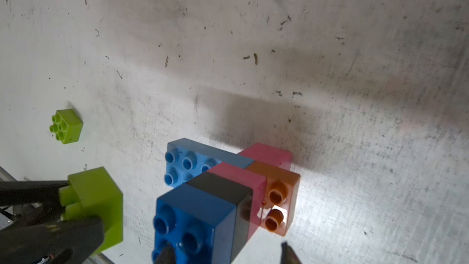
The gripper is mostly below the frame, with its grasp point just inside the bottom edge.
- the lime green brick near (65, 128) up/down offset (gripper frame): Down: 5.4cm
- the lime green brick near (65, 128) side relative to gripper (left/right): Left
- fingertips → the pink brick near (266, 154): 9.8cm
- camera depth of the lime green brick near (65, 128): 30.8cm
